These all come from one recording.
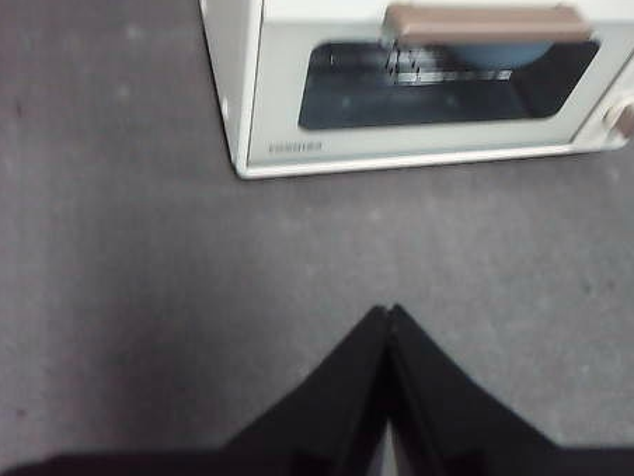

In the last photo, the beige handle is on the right.
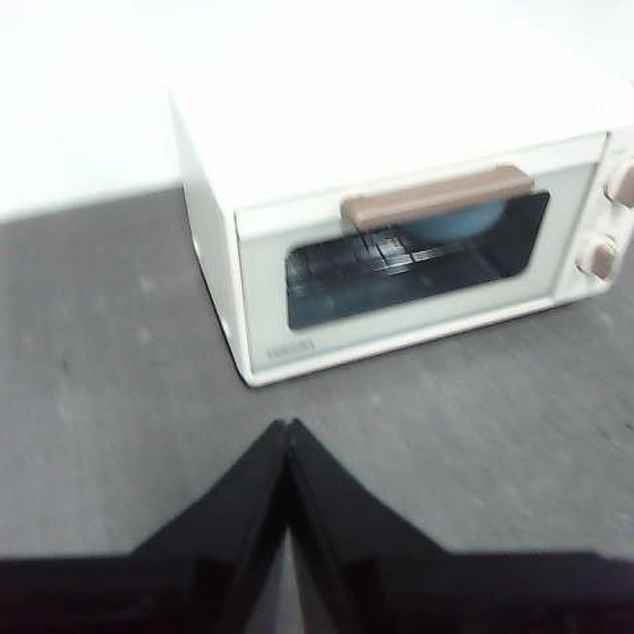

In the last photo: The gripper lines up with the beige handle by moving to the right.
